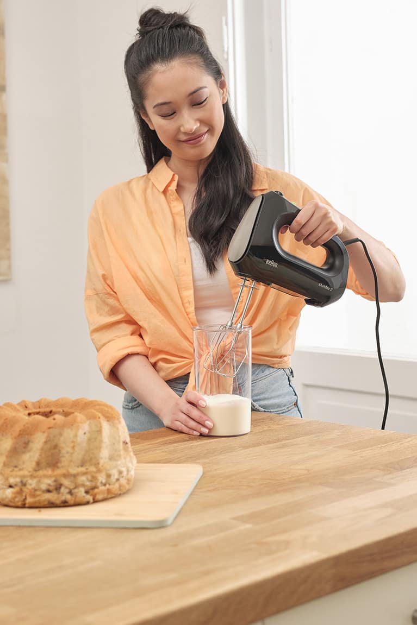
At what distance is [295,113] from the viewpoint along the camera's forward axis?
2412mm

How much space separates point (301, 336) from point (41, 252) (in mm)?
1116

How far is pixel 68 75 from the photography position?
2969 mm

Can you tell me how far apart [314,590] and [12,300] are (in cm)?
233

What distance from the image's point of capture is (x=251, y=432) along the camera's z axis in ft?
4.02

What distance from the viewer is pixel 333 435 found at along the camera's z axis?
3.84 ft

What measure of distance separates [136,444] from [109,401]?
191cm

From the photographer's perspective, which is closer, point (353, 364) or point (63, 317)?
point (353, 364)

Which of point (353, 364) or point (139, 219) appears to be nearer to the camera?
point (139, 219)

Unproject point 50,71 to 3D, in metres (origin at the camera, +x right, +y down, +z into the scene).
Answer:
(-0.62, -0.95, 2.91)

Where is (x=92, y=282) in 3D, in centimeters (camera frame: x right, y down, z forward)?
(-25, -6, 158)

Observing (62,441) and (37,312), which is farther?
(37,312)

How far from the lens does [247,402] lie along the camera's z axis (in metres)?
1.23

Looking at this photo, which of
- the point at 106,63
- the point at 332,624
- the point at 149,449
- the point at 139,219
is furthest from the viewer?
the point at 106,63

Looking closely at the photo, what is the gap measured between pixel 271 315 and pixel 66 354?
1.65 m

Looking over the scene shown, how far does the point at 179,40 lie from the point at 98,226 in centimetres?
43

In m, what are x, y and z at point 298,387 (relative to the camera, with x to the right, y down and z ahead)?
(0.29, 0.24, 2.37)

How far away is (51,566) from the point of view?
0.67 m

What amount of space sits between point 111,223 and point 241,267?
0.50 m

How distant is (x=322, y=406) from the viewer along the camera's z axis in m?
2.31

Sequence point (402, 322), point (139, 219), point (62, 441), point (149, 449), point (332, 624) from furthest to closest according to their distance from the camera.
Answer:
point (402, 322)
point (139, 219)
point (149, 449)
point (62, 441)
point (332, 624)

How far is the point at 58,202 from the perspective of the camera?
294 centimetres

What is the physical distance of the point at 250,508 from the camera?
0.81 meters
